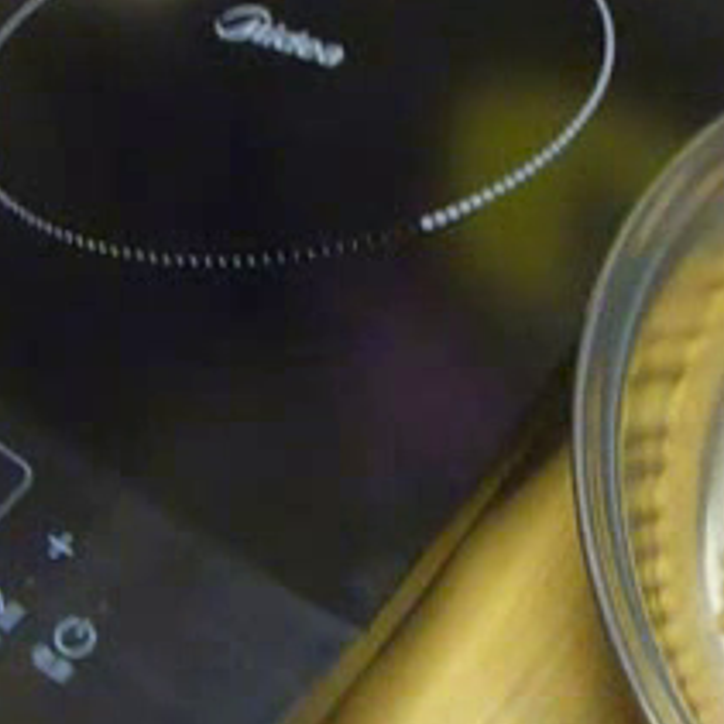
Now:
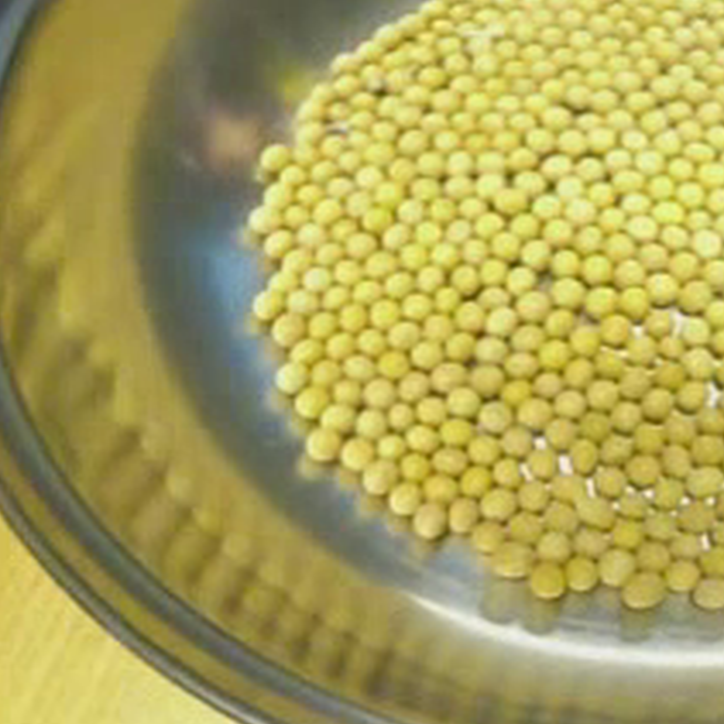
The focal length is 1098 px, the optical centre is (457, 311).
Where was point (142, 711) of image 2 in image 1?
out of view
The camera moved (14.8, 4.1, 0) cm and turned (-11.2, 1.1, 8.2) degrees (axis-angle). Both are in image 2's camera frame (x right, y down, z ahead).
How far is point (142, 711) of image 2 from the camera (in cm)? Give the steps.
In image 1: out of view, so can't triangulate
Depth by eye ≈ 20.1 cm
